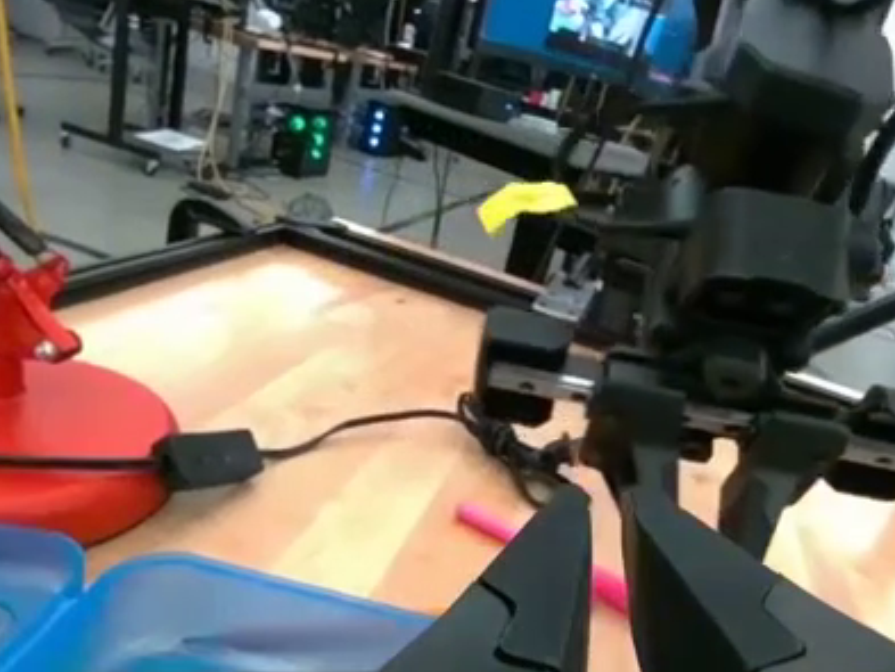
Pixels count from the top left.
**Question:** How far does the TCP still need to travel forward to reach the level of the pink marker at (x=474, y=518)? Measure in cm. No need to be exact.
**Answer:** 27 centimetres.

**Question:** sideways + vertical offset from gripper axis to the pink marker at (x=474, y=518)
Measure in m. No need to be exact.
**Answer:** Left 0.04 metres, down 0.16 metres.

